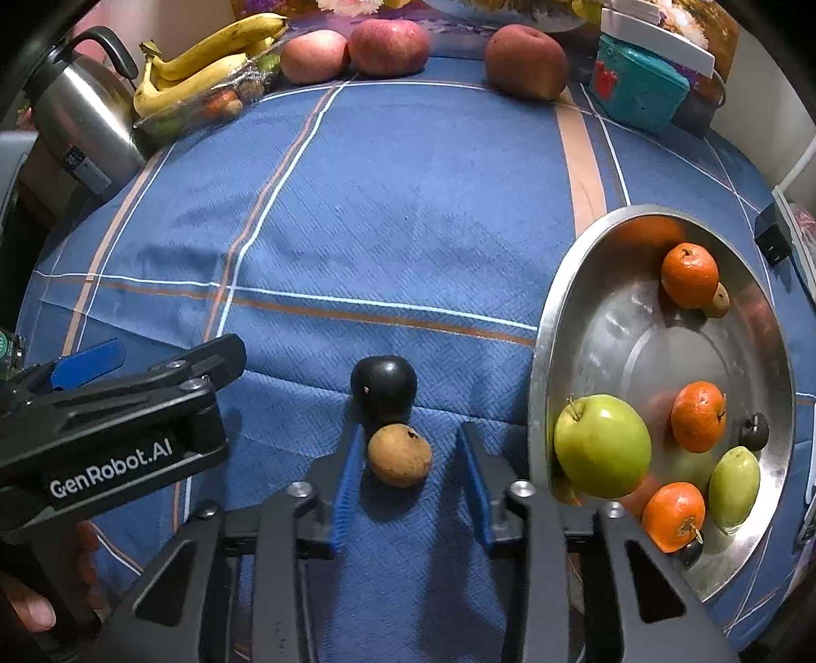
To nest the small brown round fruit near (401, 457) onto the green apple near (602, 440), which horizontal direction must the small brown round fruit near (401, 457) move as the camera sees it: right or left? right
Is the green apple's pixel column index in the image higher than the small brown round fruit near (401, 457)'s? yes
Would swinging the camera left bring the steel bowl near (613, 334) closer to the middle of the image? no
